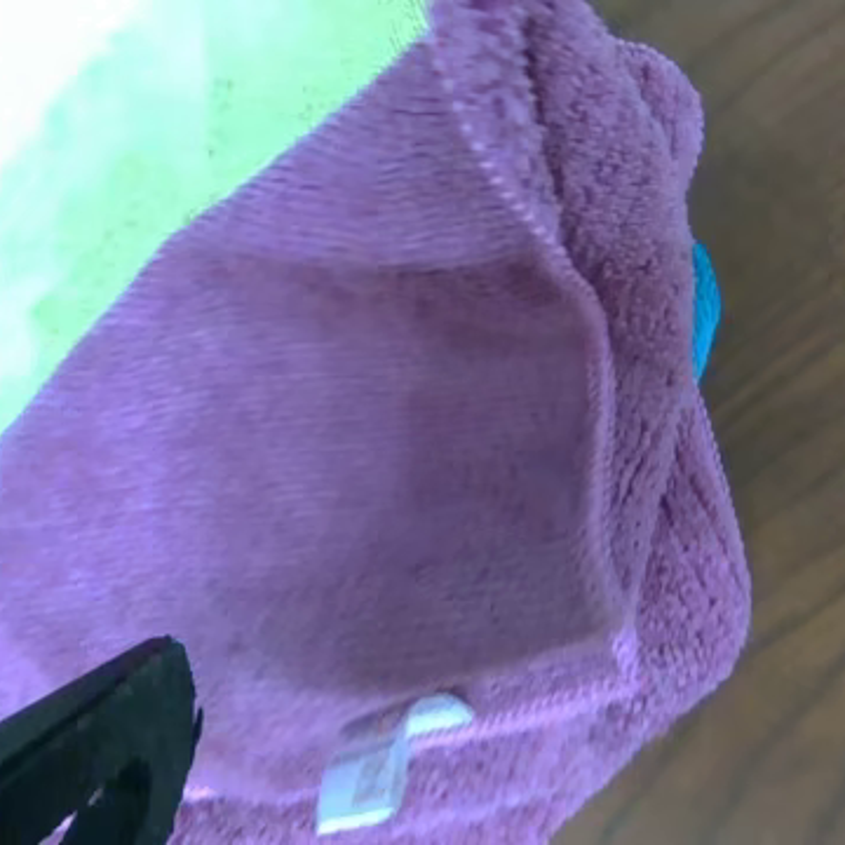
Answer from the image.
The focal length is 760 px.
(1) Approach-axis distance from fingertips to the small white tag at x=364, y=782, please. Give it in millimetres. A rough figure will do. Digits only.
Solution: 25
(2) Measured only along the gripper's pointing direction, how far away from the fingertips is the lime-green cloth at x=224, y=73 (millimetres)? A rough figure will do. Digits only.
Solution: 152
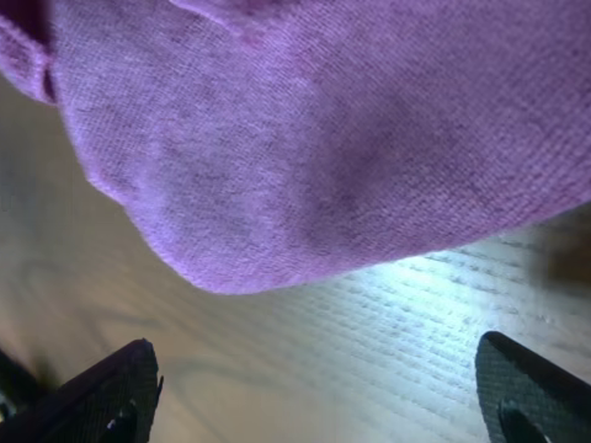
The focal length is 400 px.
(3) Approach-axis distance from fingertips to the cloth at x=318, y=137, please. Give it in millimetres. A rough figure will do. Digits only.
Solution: 41
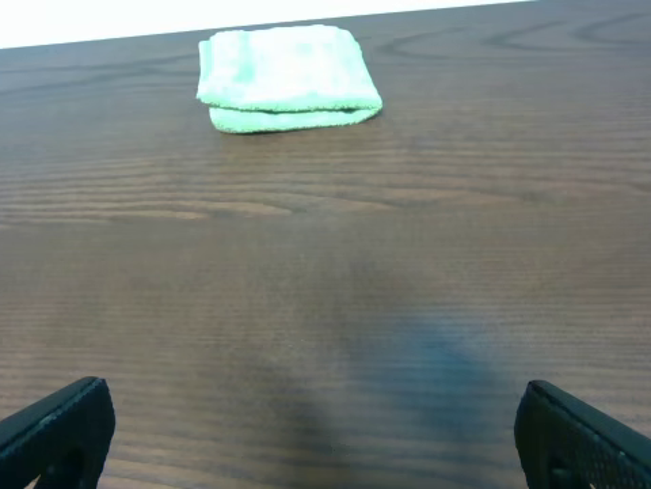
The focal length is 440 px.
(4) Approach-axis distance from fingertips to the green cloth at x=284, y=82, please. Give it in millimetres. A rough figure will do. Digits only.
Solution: 327
